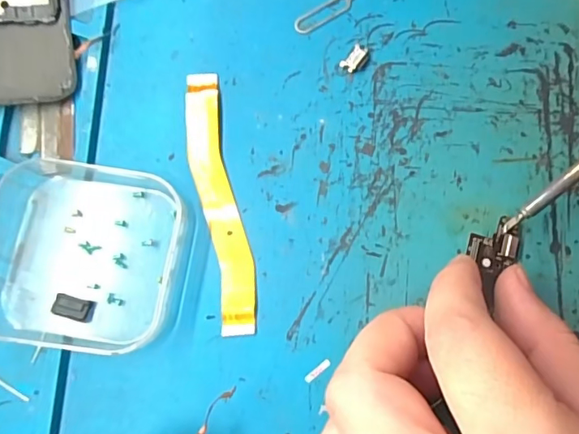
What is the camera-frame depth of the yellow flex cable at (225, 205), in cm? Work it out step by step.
Edges: (194, 75), (245, 336)
Actual span across the view ≈ 9.9 cm
Span in the image = √((245 − 194)² + (336 − 75)²) = 266 px
Focal length ≈ 500 px
Distance = focal length × actual span / span in the image = 500 × 9.9 / 266 = 18.6 cm
